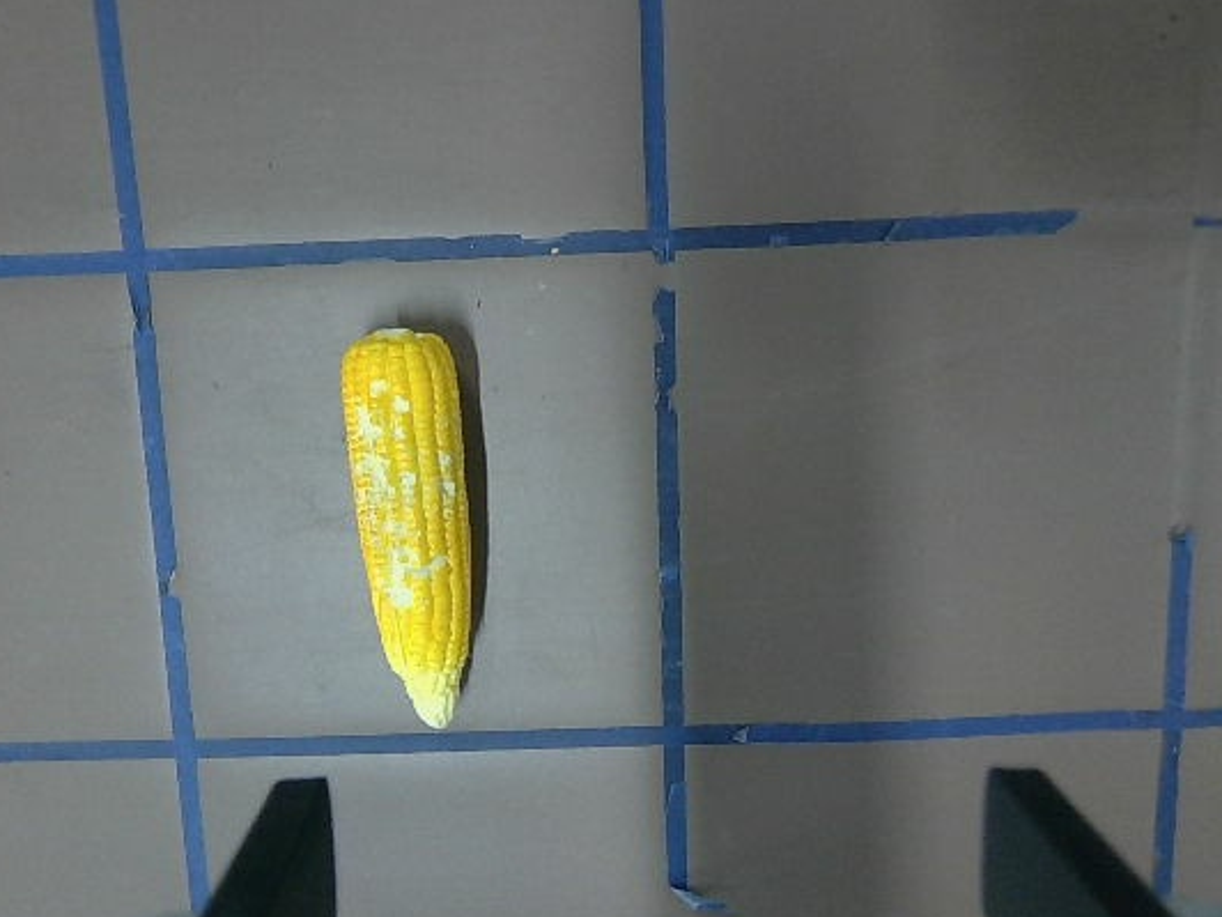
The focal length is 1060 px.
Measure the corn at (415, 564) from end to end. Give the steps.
Real size ≈ 18.5 cm
Endpoints: (394, 328), (430, 724)
Apparent size = sqrt((430 - 394)^2 + (724 - 328)^2) = 398 px
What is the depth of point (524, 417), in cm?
49.5
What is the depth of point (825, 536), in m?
0.501
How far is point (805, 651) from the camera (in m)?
0.512
